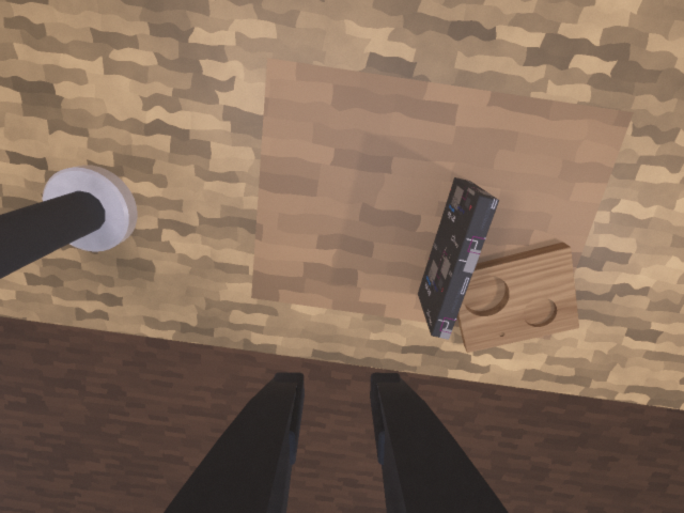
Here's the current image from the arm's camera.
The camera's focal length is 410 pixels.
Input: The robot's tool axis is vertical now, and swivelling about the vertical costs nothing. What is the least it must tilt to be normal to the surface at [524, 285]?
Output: 0°
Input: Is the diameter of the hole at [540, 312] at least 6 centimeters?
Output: no
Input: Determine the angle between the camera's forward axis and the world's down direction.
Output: 20°
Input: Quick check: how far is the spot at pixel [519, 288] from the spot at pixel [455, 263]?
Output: 13 centimeters
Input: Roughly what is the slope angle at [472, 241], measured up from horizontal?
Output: 0°
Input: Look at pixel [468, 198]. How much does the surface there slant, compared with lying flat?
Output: 90°
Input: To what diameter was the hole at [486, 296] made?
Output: 5 centimeters
